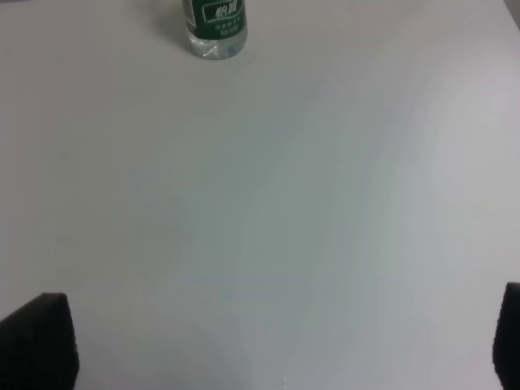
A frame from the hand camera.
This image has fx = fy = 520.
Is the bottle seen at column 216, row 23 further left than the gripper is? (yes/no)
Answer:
Yes.
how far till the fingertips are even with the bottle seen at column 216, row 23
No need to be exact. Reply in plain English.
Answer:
Estimated 38 cm.
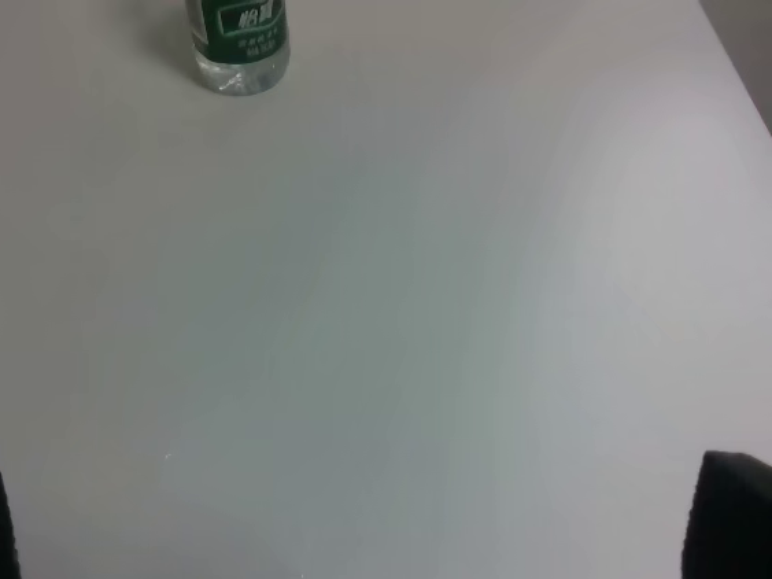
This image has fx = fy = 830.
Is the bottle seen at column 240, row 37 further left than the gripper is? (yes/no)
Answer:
Yes.
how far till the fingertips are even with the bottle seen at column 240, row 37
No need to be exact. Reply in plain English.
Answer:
Estimated 38 cm.
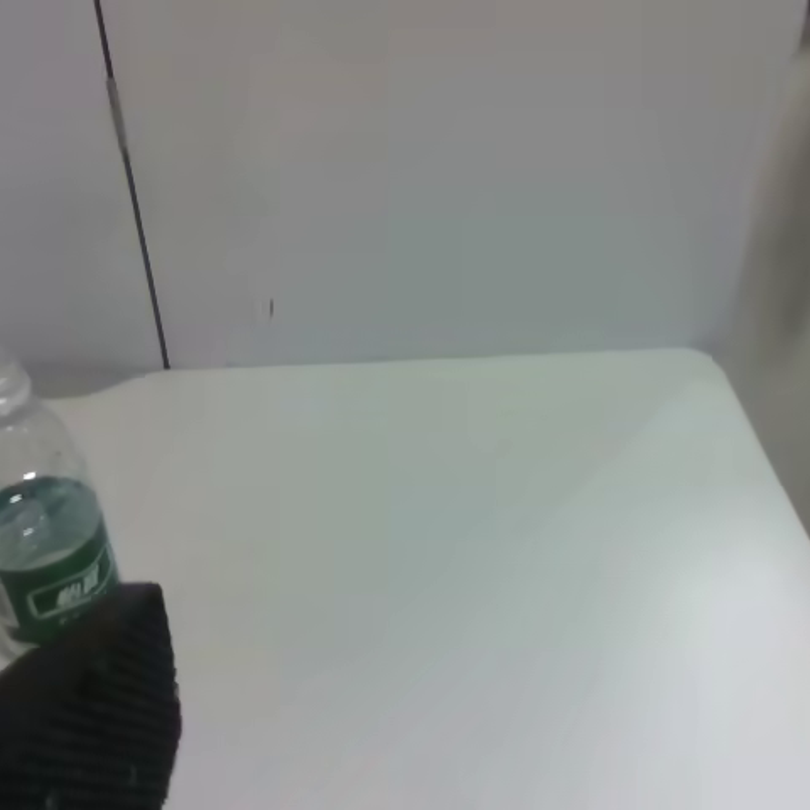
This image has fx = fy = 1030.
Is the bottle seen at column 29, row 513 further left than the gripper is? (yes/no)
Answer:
Yes.
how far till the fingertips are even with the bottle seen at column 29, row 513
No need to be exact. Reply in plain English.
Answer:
Estimated 29 cm.
